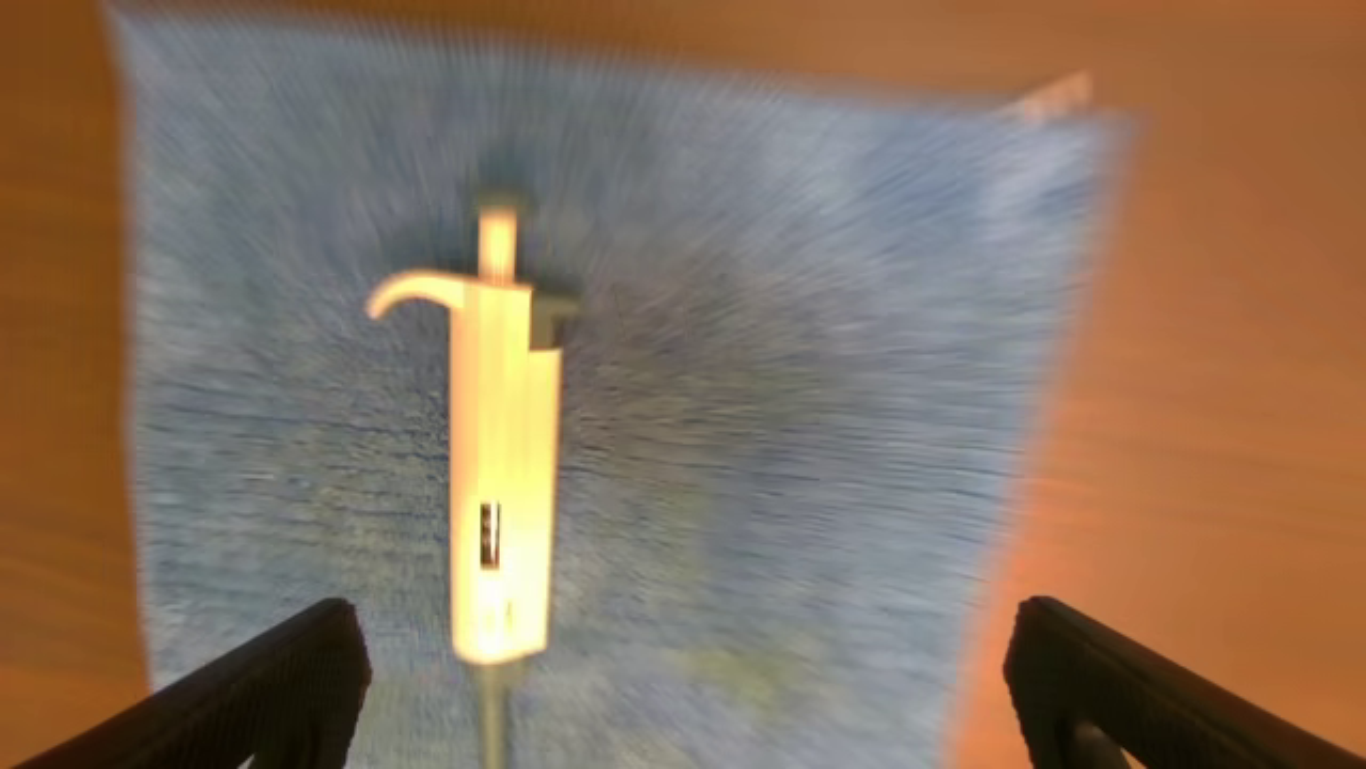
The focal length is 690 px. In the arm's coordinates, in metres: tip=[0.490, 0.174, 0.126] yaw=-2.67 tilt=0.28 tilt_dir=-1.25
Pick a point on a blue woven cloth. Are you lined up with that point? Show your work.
Blue woven cloth: pixel (814, 246)
Where the gripper would land: (678, 417)
Error right in the picture ≈ 0.042 m
Error up in the picture ≈ 0.055 m
Picture right, in the arm's axes = (cos(yaw), sin(yaw)) = (cos(-2.67), sin(-2.67)) = (-0.891, -0.454)
Picture up, in the arm's axes = (-sin(yaw), cos(yaw)) = (0.454, -0.891)
Move = error right × picture right + error up × picture up = 0.042 × (-0.891, -0.454) + 0.055 × (0.454, -0.891) = (-0.012, -0.068) m
Goal = tip + move = (0.490, 0.174) + (-0.012, -0.068) = (0.478, 0.106) m
Length of the move = √((-0.012)² + (-0.068)²) = 0.069 m
Lined up (within 0.02 m)? 0.069 ≥ 0.02, so no
